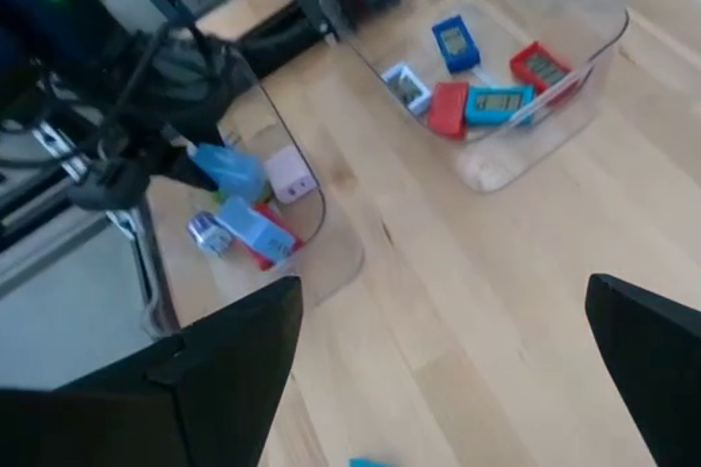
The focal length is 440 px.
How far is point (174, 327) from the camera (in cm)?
44.7
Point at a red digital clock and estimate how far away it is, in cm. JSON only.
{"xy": [538, 68], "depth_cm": 43.0}
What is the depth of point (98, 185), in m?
0.316
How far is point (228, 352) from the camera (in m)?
0.072
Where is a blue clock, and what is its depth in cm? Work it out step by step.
Location: (457, 45)
Edge pixels: (441, 52), (470, 37)
Size in pixels = √((470 − 441)² + (52 − 37)²) = 33 px
Actual size ≈ 3.5 cm
Distance = focal length × actual size / size in pixels = 440 × 3.5 / 33 = 46.7 cm
